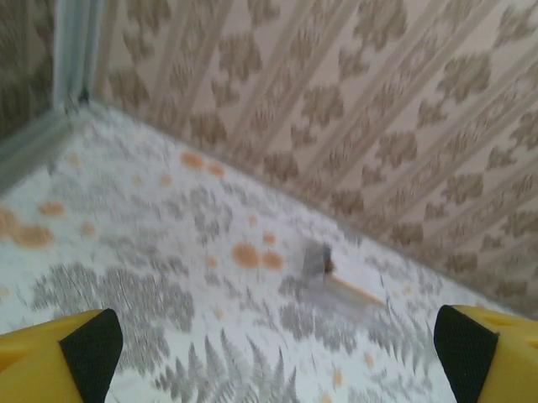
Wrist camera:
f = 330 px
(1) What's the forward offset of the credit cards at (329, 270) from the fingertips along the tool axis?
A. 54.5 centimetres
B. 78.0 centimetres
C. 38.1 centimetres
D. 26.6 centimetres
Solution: D. 26.6 centimetres
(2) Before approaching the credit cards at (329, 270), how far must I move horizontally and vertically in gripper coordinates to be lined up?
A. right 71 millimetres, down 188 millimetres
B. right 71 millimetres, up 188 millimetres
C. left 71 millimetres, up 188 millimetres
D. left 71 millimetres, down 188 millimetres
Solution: A. right 71 millimetres, down 188 millimetres
